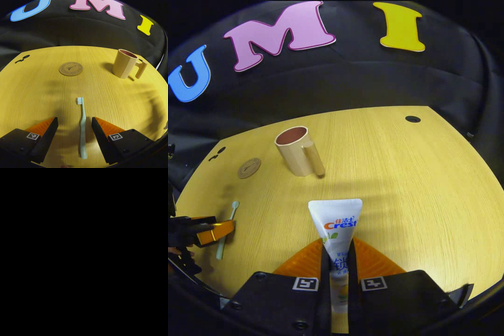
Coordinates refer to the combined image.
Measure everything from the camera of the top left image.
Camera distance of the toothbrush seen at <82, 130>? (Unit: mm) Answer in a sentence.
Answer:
The z-distance from the camera to the toothbrush seen at <82, 130> is 135 millimeters.
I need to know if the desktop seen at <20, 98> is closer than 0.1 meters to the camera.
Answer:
No
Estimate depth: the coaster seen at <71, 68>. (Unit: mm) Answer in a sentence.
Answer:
The distance between the lens and the coaster seen at <71, 68> is 280 millimeters.
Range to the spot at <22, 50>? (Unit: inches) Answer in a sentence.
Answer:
The z-distance from the camera to the spot at <22, 50> is 14.6 inches.
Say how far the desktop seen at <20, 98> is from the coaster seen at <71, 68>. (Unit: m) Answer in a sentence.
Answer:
The coaster seen at <71, 68> lies at a distance from the desktop seen at <20, 98> of about 0.221 meters.
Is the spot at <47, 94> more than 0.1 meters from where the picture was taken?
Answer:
Yes
